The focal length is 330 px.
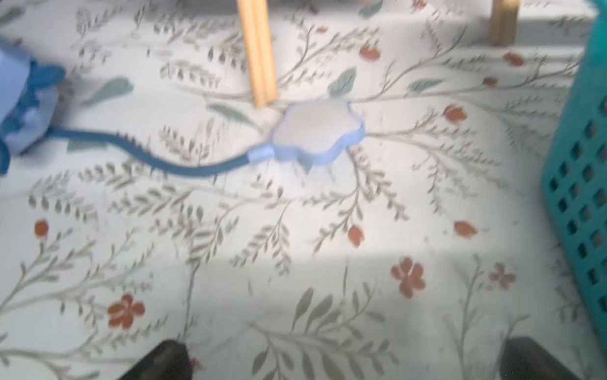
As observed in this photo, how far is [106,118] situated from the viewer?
0.698ft

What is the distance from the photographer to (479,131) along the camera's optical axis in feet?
0.622

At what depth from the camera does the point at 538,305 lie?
5.64 inches

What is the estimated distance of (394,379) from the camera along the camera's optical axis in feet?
0.448

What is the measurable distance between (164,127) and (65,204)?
6.1cm

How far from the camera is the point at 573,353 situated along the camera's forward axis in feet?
0.440

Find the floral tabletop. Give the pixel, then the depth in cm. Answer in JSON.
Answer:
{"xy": [228, 282], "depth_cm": 16.1}

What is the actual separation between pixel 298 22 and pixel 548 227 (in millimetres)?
209

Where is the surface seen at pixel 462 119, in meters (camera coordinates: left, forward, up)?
(-0.100, 0.195, 0.042)

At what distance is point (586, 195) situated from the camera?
0.410 feet

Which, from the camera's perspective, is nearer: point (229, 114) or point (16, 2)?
point (229, 114)

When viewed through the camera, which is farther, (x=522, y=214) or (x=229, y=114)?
(x=229, y=114)

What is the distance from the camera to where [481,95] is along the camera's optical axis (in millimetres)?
203

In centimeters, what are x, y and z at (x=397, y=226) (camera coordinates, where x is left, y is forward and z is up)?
(-4.9, 16.7, -1.7)

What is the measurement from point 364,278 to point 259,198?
0.067 m

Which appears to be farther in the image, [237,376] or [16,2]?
[16,2]

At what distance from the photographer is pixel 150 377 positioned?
87 millimetres

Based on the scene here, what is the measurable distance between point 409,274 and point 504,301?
0.044 meters
